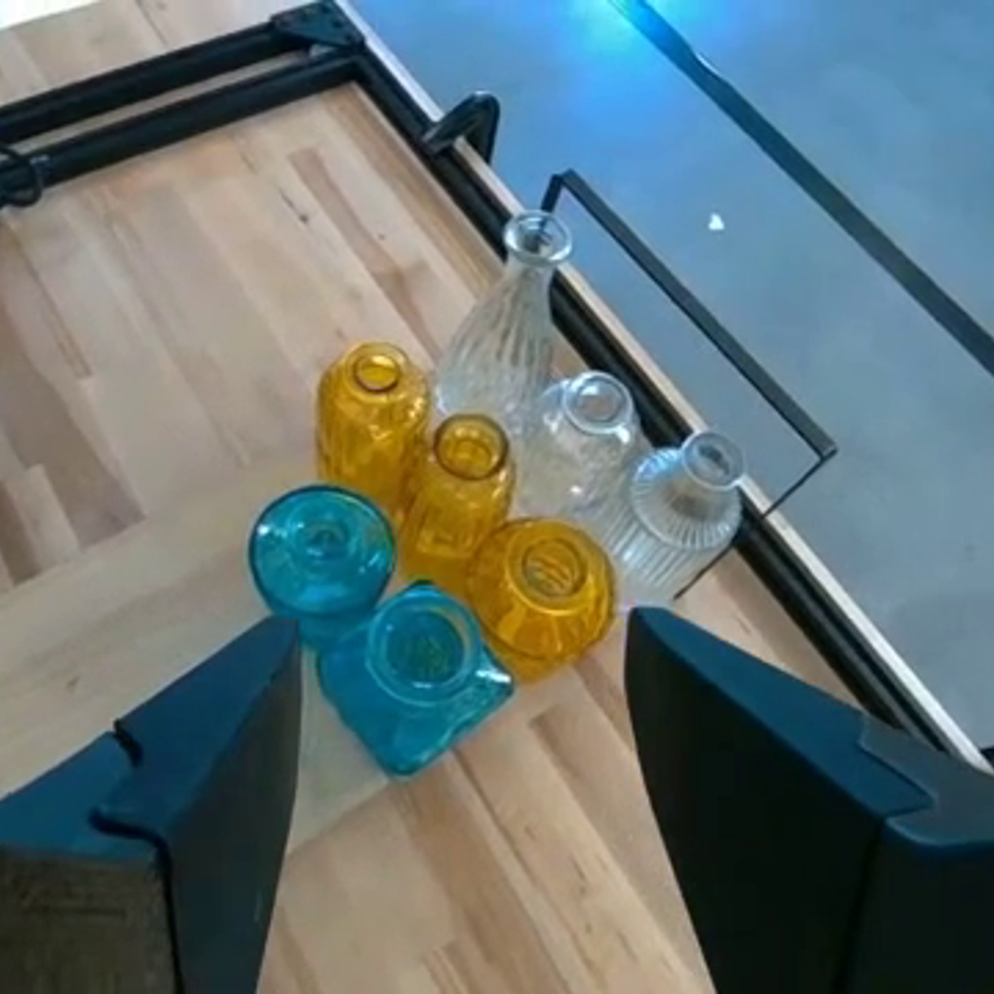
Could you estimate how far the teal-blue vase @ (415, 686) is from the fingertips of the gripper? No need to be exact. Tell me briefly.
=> 10 inches in a straight line.
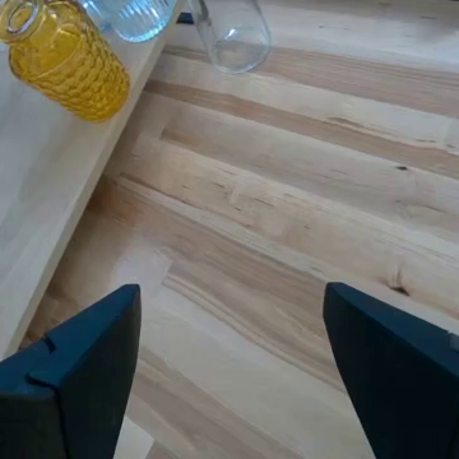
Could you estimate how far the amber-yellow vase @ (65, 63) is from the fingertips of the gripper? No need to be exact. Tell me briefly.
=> 10 inches in a straight line.
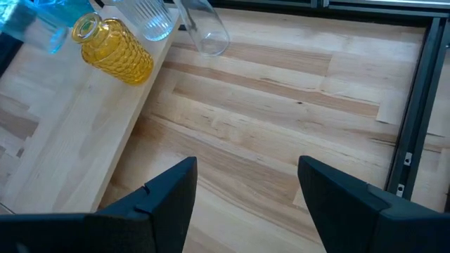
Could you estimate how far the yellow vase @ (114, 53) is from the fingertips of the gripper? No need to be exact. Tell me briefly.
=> 11 inches in a straight line.
